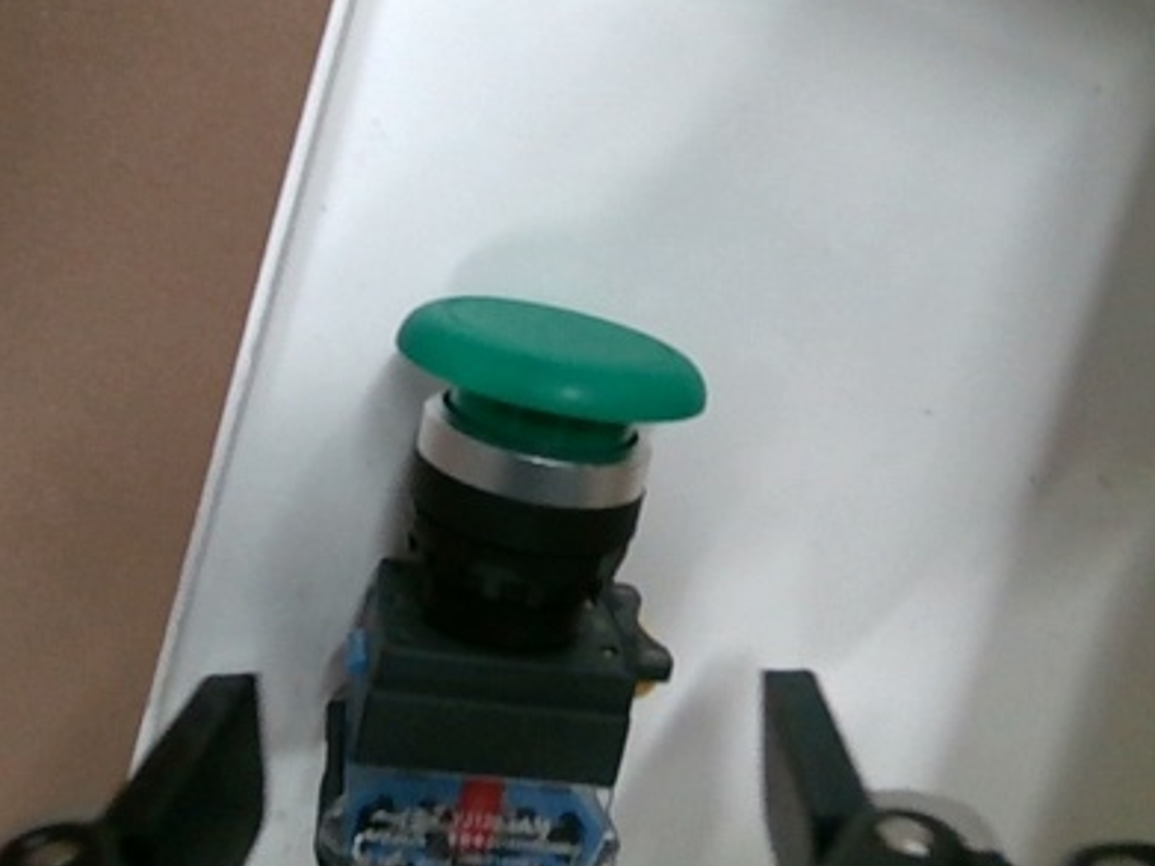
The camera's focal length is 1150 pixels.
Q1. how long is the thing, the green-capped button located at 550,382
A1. 1.4 in

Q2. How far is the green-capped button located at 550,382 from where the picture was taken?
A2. 5.1 in

